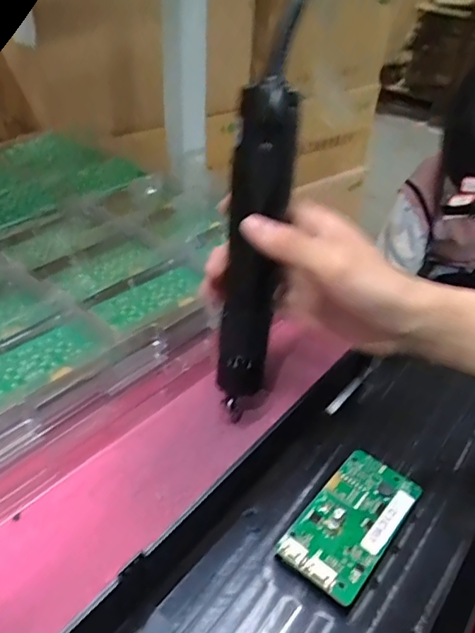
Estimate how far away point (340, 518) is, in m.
0.294
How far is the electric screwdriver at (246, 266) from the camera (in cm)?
32.8
